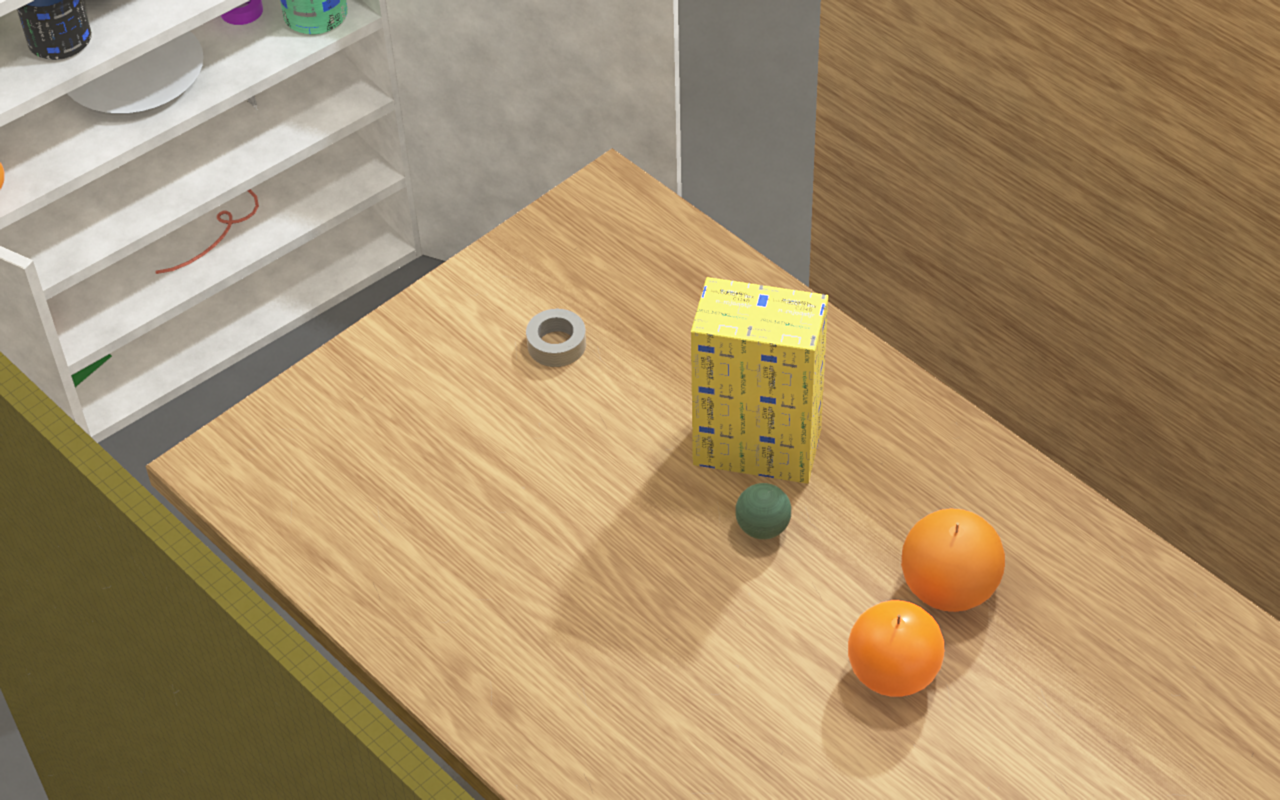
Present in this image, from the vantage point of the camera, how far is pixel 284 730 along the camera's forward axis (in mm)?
1372

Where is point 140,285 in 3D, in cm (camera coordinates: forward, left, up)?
(319.1, 68.9, 15.8)

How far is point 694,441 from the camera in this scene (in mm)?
1941

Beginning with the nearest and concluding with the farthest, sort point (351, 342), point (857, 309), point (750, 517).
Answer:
point (750, 517) < point (351, 342) < point (857, 309)

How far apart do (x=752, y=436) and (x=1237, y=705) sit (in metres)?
0.44

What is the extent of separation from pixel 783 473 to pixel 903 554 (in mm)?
150

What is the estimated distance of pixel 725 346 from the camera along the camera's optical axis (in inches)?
72.43

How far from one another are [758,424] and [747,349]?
3.61 inches

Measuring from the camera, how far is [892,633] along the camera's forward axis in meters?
1.77

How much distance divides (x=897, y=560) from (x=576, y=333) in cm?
35.9

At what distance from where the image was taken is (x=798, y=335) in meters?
1.83

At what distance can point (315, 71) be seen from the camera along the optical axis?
3.24 meters

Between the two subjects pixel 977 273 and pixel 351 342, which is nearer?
pixel 351 342

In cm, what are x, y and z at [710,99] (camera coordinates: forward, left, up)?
(364.7, -11.1, 47.4)

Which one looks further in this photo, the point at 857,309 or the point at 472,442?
the point at 857,309

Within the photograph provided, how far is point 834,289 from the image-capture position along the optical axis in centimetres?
265.2

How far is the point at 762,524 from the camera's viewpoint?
74.12 inches

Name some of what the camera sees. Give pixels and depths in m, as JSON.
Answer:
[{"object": "ball", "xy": [763, 511], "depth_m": 1.880}]
